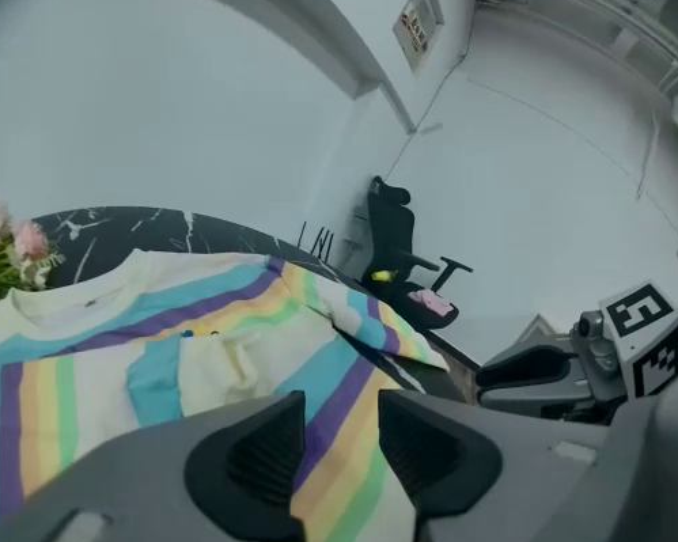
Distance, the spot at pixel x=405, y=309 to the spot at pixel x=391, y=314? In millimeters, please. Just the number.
832
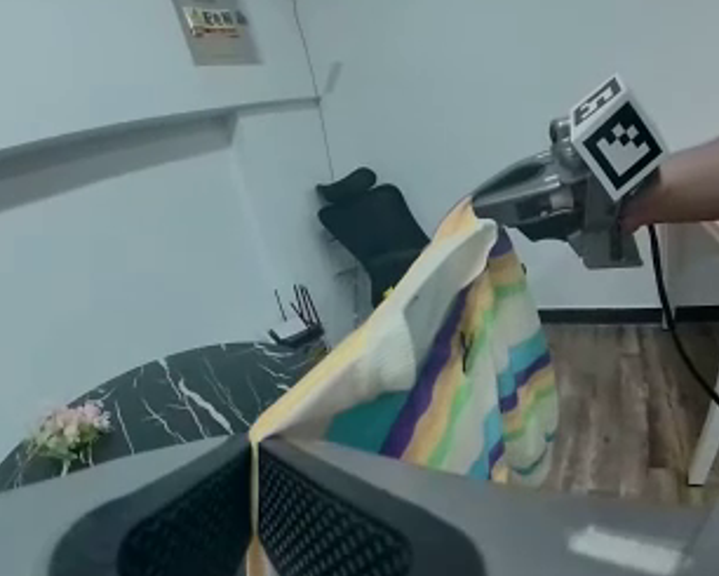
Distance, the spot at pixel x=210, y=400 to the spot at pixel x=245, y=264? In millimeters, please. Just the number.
1008
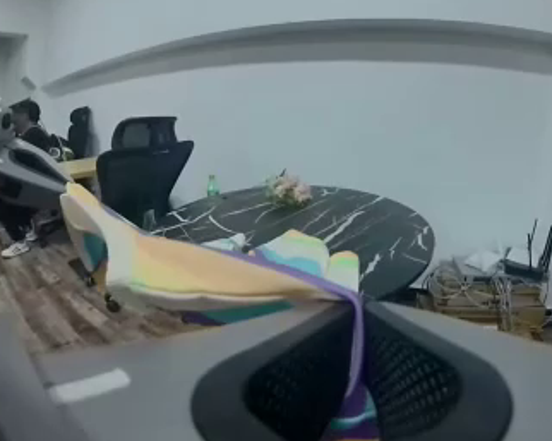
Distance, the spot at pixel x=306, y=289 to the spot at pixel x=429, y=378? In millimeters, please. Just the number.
64
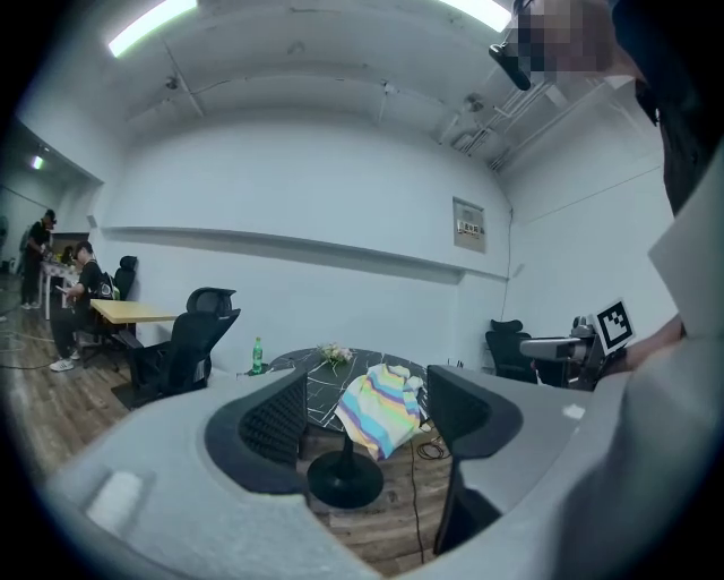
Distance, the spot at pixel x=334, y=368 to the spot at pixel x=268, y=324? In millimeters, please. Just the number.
845
